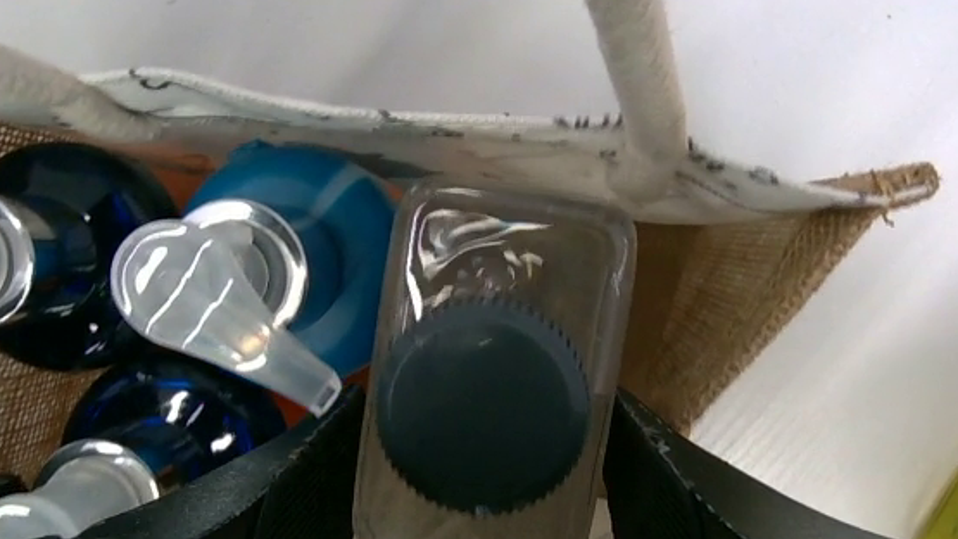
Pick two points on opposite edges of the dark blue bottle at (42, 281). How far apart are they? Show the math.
Real size: about 5.0 cm
Edge pixels: (24, 359), (75, 144)
Size in pixels = sqrt((75 - 24)^2 + (359 - 144)^2) = 221 px
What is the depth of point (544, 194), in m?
0.123
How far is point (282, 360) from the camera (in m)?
0.104
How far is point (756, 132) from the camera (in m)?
0.270
